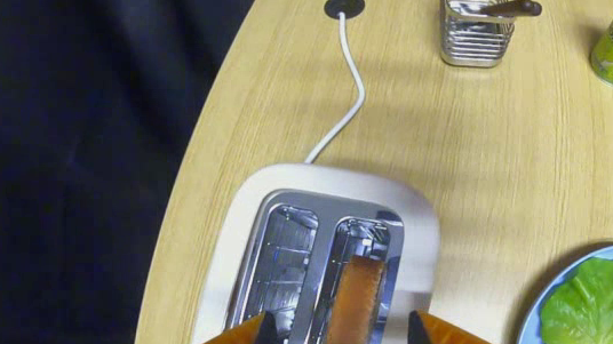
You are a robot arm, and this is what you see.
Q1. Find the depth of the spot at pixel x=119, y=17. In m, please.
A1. 0.630 meters

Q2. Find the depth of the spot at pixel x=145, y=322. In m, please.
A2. 0.388 meters

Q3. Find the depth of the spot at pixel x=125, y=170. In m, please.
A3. 0.718 meters

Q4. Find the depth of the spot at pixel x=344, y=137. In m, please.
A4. 0.399 meters

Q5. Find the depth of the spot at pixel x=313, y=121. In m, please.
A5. 0.415 meters

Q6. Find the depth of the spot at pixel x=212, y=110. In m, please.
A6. 0.459 meters

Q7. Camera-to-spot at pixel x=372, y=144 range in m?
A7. 0.389 meters

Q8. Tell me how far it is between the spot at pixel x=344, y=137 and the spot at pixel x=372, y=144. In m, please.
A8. 0.031 meters

